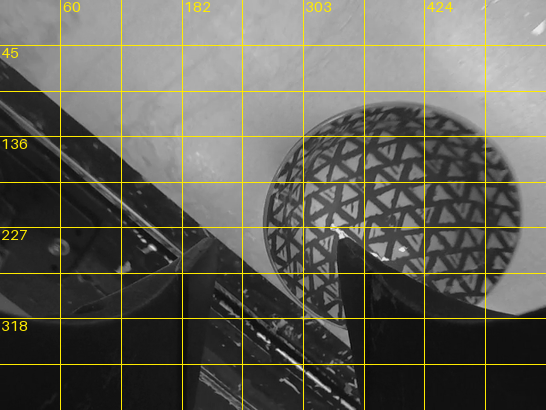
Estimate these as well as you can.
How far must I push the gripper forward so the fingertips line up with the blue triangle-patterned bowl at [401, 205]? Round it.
approx. 4 cm
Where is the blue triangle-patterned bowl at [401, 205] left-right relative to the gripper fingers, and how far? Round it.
right 7 cm
